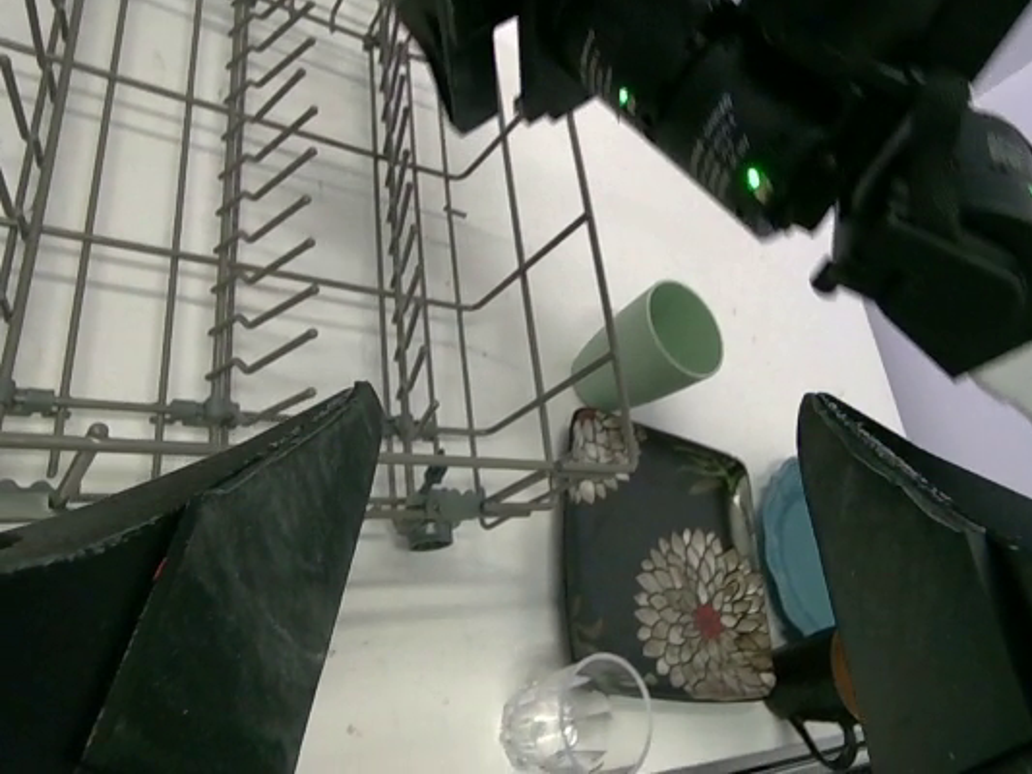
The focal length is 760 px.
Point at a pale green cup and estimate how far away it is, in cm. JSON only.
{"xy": [647, 343], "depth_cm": 52.7}
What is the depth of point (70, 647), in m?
0.066
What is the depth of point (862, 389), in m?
0.908
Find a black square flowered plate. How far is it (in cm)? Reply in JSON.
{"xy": [665, 591], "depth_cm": 55.2}
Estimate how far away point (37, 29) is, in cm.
40.4
